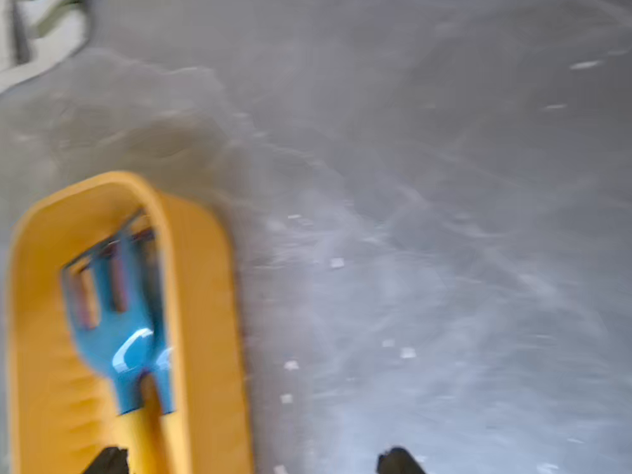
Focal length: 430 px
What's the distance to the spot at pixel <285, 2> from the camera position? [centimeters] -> 25.2 cm
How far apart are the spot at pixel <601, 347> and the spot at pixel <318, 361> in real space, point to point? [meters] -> 0.119 m
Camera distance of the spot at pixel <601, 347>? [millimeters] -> 183 mm
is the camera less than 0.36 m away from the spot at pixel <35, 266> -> yes
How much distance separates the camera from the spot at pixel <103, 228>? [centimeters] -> 29.1 cm
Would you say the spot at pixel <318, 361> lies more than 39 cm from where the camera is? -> no
